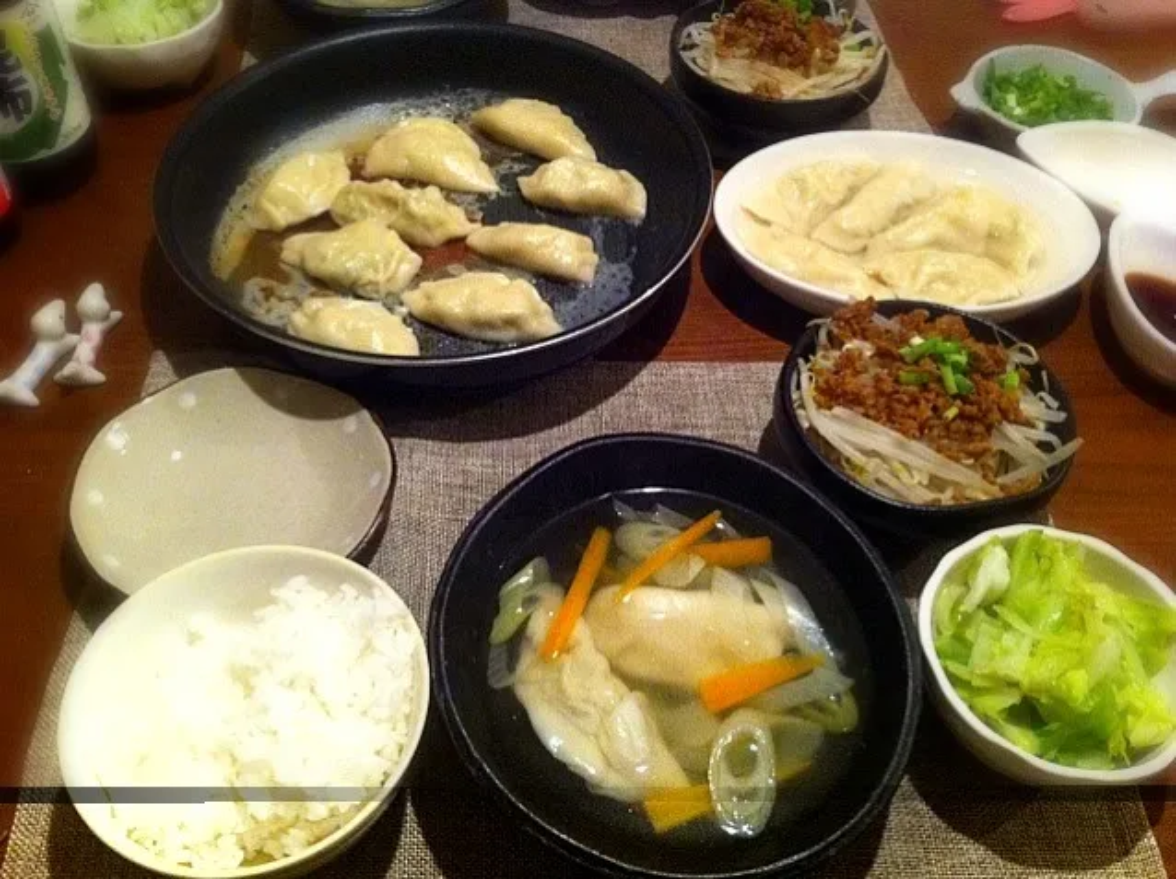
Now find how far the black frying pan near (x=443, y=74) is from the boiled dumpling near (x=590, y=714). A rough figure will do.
40 cm
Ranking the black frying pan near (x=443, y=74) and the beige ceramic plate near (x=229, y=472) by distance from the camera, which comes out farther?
the black frying pan
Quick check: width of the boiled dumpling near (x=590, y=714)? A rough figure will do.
4 cm
